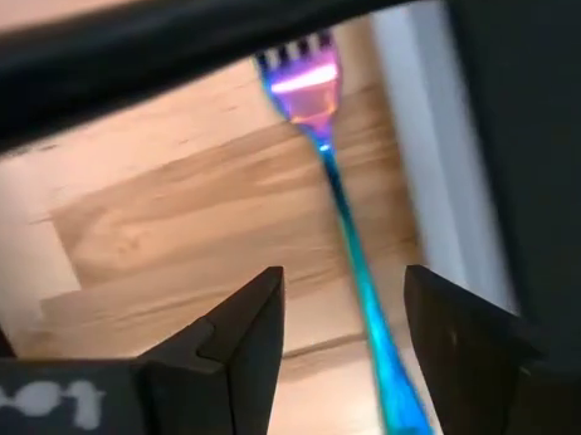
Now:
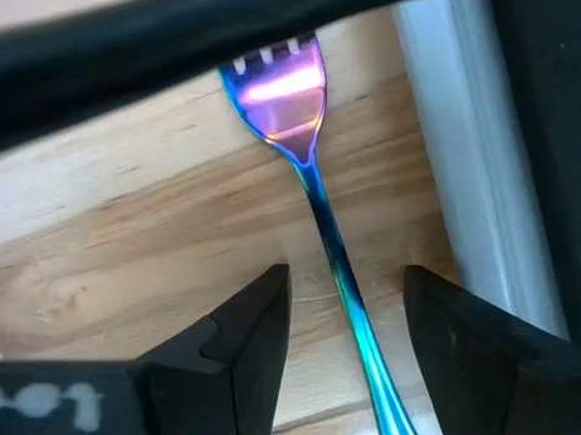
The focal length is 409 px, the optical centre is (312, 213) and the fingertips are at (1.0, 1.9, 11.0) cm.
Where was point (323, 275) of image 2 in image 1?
[332, 230]
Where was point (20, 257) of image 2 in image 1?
[99, 206]
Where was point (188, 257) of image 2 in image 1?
[229, 210]
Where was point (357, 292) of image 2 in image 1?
[356, 243]
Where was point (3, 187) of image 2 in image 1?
[89, 152]
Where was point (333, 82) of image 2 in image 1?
[345, 76]
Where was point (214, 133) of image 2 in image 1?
[252, 114]
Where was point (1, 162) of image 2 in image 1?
[90, 131]
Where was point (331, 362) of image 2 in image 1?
[335, 300]
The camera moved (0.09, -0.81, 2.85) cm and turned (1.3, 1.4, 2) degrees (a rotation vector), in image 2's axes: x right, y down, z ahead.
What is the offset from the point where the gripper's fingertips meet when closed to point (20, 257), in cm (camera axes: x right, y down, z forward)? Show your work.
Match in image 1: (99, 206)
Lens distortion: small
Without the rotation = (99, 206) rotated by (-1.3, -1.4, -2) degrees = (86, 223)
Shift in x = 86 - 20 = 66 px
Pixels from centre = 86 - 312 = -226 px
Depth = (focal length × move right - pixels from centre × move ahead) / shift = (409 × 0.09 - (-226) × 2.85) / 66 = (36.81 - (-644.1)) / 66 = 680.91 / 66 = 10.3 cm
Right of the camera = (x - centre x) × depth / focal length = (20 - 312) × 10.3 / 409 = -7.4 cm
Down from the camera = (y - centre y) × depth / focal length = (257 - 213) × 10.3 / 409 = 1.1 cm
Offset = (right, down, depth) - fingertips = (-7.4, 1.1, 10.3) - (1.0, 1.9, 11.0) = (-8.4, -0.8, -0.7) cm
Is that point where the fingertips would close? no
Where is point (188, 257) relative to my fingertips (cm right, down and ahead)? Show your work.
Match in image 1: (229, 210)
Lens distortion: small
Without the rotation = (229, 210) rotated by (-1.3, -1.4, -2) degrees = (219, 222)
Shift in y = 222 - 257 = -35 px
Pixels from centre = 222 - 213 = 9 px
Depth = (focal length × move down - pixels from centre × move ahead) / shift = (409 × (-0.81) - 9 × 2.85) / (-35) = (-331.29 - 25.65) / (-35) = -356.94 / (-35) = 10.2 cm
Right of the camera = (x - centre x) × depth / focal length = (188 - 312) × 10.2 / 409 = -3.1 cm
Down from the camera = (y - centre y) × depth / focal length = (257 - 213) × 10.2 / 409 = 1.1 cm
Offset = (right, down, depth) - fingertips = (-3.1, 1.1, 10.2) - (1.0, 1.9, 11.0) = (-4.1, -0.8, -0.8) cm
Is that point where the fingertips would close? maybe
